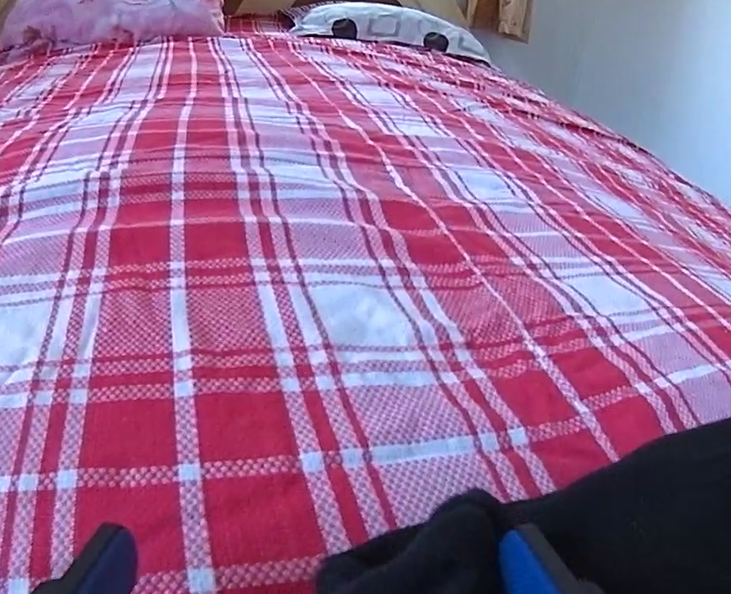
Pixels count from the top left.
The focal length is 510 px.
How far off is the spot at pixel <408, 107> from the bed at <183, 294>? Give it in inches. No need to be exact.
19 in
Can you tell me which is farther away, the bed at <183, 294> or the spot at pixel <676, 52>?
the spot at pixel <676, 52>
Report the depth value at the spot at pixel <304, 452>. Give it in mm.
162 mm
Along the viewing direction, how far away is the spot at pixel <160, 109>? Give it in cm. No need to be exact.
44 cm
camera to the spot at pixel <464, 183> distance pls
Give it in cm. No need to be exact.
40 cm
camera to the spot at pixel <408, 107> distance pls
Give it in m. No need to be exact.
0.61 m
